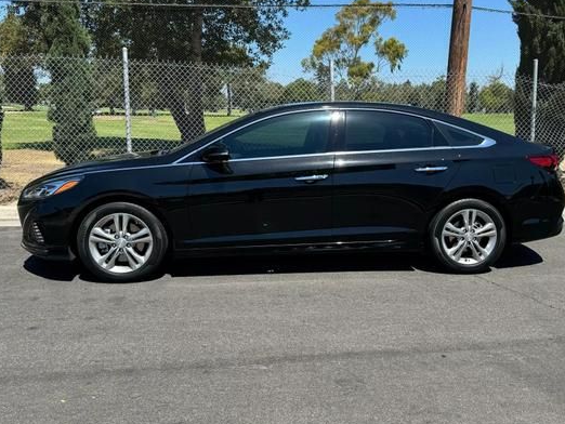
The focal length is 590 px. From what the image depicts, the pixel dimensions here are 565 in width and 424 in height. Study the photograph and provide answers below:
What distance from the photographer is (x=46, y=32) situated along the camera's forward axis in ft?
40.1

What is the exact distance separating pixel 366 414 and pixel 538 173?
3.38 meters

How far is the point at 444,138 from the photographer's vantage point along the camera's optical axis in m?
5.38

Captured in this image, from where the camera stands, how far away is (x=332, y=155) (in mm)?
5220

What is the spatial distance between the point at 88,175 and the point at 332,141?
216 centimetres

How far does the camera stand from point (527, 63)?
37.4 feet

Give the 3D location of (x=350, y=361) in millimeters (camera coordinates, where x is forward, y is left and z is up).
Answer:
(3570, -411, -907)

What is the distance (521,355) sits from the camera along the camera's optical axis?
143 inches

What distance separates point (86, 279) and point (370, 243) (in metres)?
2.58

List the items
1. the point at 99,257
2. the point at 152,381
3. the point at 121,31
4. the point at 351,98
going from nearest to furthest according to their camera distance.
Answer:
the point at 152,381
the point at 99,257
the point at 351,98
the point at 121,31

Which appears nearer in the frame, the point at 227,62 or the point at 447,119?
the point at 447,119

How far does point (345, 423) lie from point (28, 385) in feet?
5.82

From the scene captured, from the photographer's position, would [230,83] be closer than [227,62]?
Yes

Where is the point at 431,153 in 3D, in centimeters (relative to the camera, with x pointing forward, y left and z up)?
(531, -136, 54)

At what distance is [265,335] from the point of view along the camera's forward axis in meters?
4.02

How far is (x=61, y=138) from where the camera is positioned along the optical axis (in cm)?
1211

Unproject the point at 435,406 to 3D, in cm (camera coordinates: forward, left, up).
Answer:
(305, -80, -101)

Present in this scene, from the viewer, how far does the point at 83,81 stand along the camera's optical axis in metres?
11.9

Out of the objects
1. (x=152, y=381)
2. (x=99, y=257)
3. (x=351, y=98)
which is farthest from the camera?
(x=351, y=98)

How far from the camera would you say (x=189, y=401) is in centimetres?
313

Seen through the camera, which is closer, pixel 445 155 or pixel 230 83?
pixel 445 155

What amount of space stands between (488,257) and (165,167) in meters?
3.05

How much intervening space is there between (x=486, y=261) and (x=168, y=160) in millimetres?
3038
